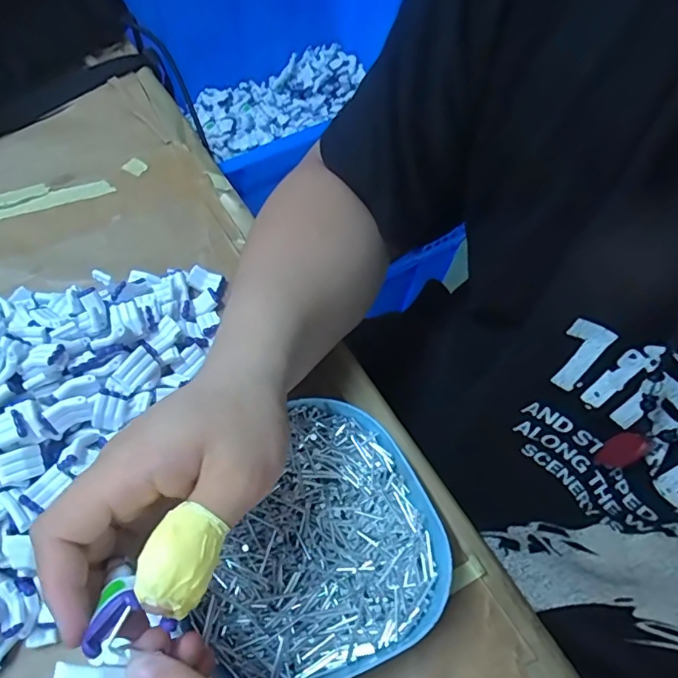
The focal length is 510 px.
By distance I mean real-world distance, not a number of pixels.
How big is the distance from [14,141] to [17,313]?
23.8cm

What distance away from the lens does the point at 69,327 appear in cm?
28.6

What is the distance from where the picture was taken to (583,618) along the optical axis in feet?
1.010

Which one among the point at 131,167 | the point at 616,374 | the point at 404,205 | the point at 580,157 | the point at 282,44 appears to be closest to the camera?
the point at 580,157

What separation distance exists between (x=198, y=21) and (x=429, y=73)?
740mm

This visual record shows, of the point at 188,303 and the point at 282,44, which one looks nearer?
the point at 188,303

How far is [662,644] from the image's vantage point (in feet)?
0.917

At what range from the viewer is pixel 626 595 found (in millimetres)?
295

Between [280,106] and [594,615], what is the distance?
96.7 centimetres

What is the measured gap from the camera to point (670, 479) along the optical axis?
0.242 metres

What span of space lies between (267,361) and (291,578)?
11.8 centimetres

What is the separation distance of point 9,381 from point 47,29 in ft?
1.354

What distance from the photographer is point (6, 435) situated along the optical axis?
0.248 m

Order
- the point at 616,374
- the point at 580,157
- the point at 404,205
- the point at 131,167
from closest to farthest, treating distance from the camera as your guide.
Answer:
the point at 580,157 < the point at 616,374 < the point at 404,205 < the point at 131,167

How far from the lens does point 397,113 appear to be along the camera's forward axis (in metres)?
0.315

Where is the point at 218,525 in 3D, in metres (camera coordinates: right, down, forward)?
(-0.046, 0.071, 0.182)

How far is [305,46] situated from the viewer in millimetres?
1051

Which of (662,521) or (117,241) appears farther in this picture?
(117,241)

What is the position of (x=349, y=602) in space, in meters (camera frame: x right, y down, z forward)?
(0.004, 0.139, 0.256)

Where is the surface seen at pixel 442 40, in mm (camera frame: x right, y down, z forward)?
(45, -139, 269)

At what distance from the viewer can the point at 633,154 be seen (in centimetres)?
21.5

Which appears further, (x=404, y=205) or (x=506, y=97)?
(x=404, y=205)

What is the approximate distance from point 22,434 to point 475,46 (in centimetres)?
29.3
